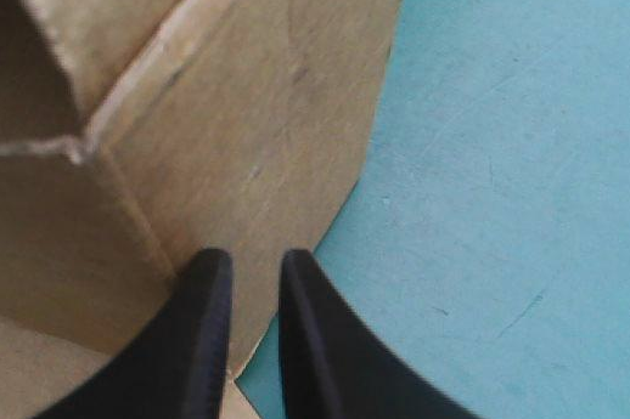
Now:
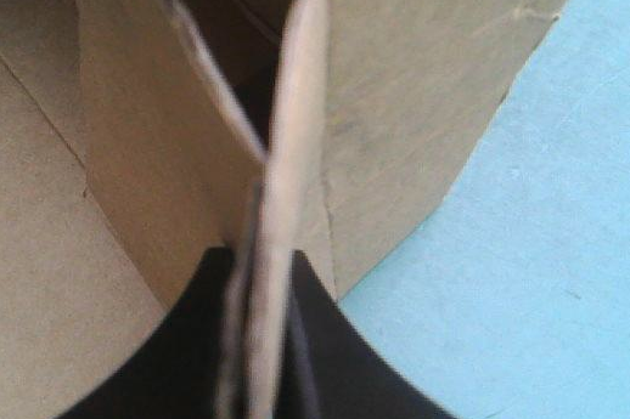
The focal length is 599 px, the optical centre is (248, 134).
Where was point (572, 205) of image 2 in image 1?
[437, 228]
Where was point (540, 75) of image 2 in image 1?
[405, 109]
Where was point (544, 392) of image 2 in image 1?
hidden
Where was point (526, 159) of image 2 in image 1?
[395, 189]
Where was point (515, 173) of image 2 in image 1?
[386, 202]
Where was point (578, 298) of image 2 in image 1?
[446, 313]
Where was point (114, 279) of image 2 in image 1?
[26, 342]
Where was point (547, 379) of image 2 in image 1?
hidden
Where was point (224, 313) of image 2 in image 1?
on the gripper
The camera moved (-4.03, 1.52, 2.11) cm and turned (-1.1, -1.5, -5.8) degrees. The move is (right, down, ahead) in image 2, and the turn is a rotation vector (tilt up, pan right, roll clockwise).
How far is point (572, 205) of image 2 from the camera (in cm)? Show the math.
Match in image 1: (437, 228)
Lens distortion: small
Corrected for the turn = (437, 228) rotated by (1.1, 1.5, 5.8) degrees = (444, 236)
Shift in x = 444 − 572 = -128 px
Pixels from centre = 444 − 248 = 196 px
Depth = (focal length × move right − pixels from centre × move ahead) ÷ shift = (599 × (-4.03) − 196 × 2.11) ÷ (-128) = (-2413.97 − 413.56) ÷ (-128) = -2827.53 ÷ (-128) = 22.1 cm
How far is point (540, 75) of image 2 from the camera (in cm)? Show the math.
Match in image 1: (405, 109)
Lens distortion: small
Corrected for the turn = (405, 109) rotated by (1.1, 1.5, 5.8) degrees = (424, 114)
Shift in x = 424 − 540 = -116 px
Pixels from centre = 424 − 248 = 176 px
Depth = (focal length × move right − pixels from centre × move ahead) ÷ shift = (599 × (-4.03) − 176 × 2.11) ÷ (-116) = (-2413.97 − 371.36) ÷ (-116) = -2785.33 ÷ (-116) = 24.0 cm
